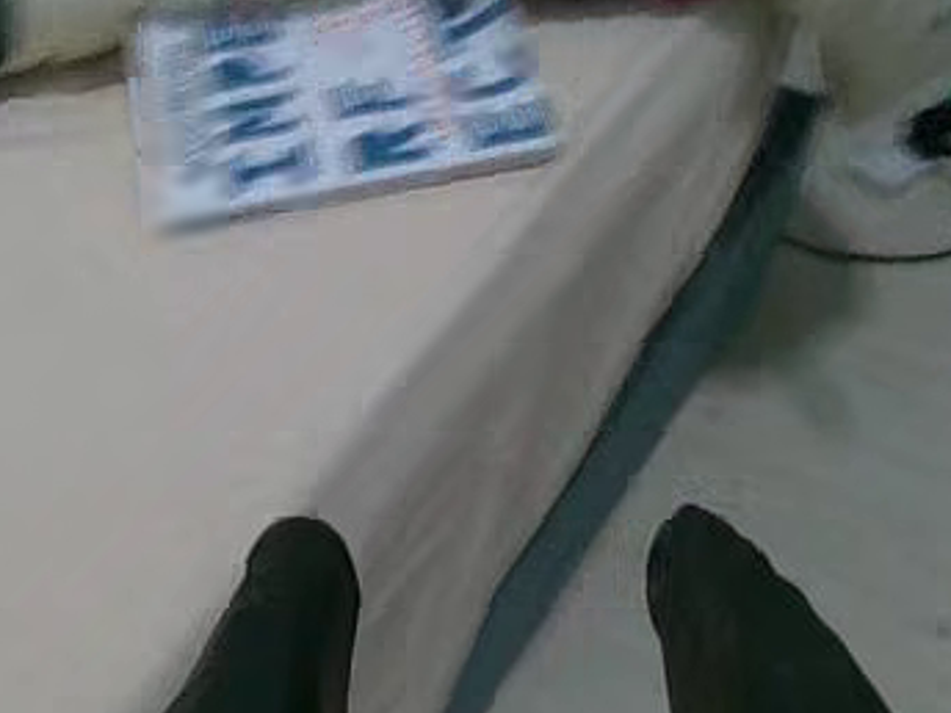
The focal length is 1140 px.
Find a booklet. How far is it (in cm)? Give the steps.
Position in the image: (333, 89)
Edges: (133, 119), (533, 44)
Size in the image = √((533 - 133)² + (119 - 44)²) = 407 px
Actual size ≈ 20.1 cm
Depth = focal length · actual size / size in the image = 1140 · 20.1 / 407 = 56.3 cm
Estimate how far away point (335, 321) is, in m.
0.458
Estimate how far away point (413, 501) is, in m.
0.459
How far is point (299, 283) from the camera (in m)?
0.475
